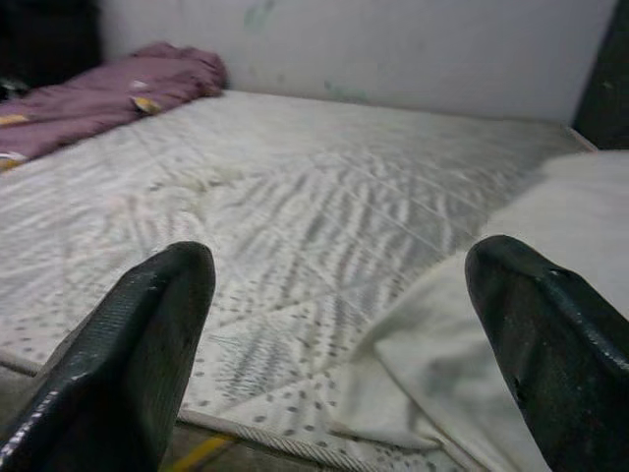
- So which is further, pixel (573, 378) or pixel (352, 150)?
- pixel (352, 150)
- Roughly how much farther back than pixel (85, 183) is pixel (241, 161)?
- approx. 131 mm
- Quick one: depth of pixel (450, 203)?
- approx. 732 mm
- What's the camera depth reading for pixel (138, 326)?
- approx. 62 mm
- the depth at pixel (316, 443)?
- approx. 316 mm
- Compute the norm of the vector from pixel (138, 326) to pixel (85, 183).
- approx. 778 mm
